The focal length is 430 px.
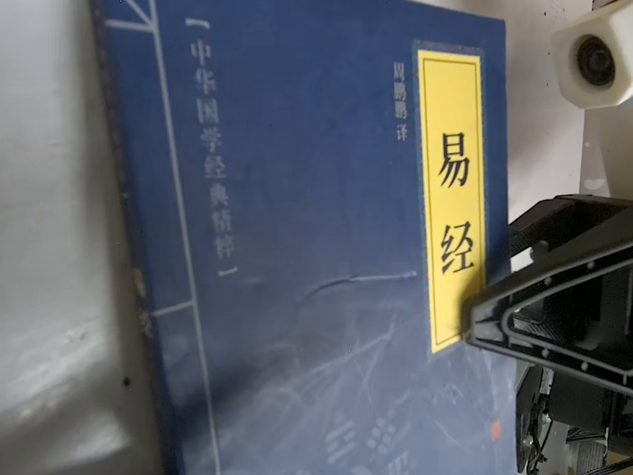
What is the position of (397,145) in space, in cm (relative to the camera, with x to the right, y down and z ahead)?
(2.5, -2.6, 13.1)

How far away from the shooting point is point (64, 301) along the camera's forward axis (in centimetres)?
8.5

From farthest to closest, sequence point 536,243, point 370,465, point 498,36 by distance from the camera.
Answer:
point 536,243
point 498,36
point 370,465

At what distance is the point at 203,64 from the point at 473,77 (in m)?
0.098

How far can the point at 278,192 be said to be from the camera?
107mm

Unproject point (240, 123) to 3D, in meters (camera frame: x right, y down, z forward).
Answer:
(-0.016, -0.024, 0.099)

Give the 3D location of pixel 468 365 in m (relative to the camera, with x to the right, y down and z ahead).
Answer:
(0.059, 0.047, 0.163)

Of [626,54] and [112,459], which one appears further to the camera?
[626,54]

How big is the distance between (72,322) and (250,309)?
0.035 metres

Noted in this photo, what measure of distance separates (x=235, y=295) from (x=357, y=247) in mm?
39

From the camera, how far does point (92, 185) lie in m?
0.087

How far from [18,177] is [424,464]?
5.61 inches

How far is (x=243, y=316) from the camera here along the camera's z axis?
0.338 ft

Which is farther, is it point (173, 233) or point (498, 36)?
point (498, 36)

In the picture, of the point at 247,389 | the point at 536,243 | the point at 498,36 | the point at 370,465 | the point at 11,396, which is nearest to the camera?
the point at 11,396

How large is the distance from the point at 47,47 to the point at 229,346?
63mm

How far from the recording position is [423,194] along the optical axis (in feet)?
0.459

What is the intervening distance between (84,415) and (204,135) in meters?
0.058

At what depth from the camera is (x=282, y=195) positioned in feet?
0.353

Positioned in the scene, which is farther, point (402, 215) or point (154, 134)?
point (402, 215)

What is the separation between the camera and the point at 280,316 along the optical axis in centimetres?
10.9

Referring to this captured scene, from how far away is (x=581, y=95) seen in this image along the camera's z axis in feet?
0.572

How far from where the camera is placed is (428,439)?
15.0 centimetres
